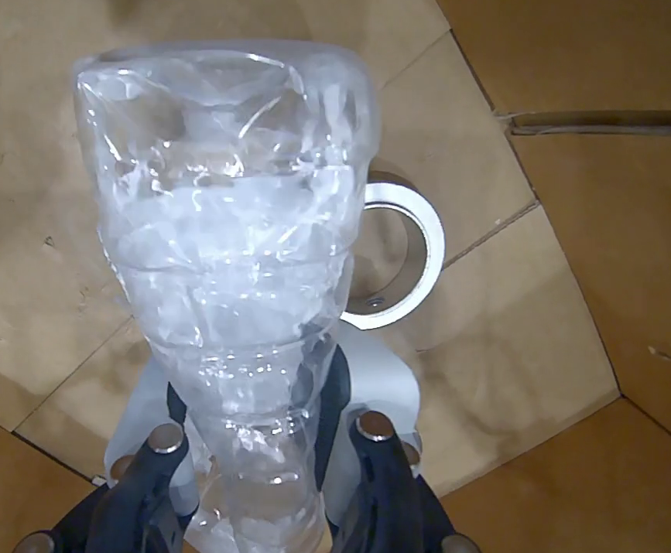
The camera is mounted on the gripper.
Between the point at <223, 189> and the point at <383, 253>, the one more in the foreground is the point at <223, 189>.
The distance from the camera to the point at <21, 31> is 10.0 centimeters.
The segment joining the point at <223, 189> and the point at <40, 314> has a length of 11.4 centimeters.
The distance between the lens and the point at <41, 445> is 14.4 centimeters.
The scene depth at the point at <317, 327> is 8.9 centimeters.
Looking through the camera, the point at <40, 314> is about 12.7 centimeters away.
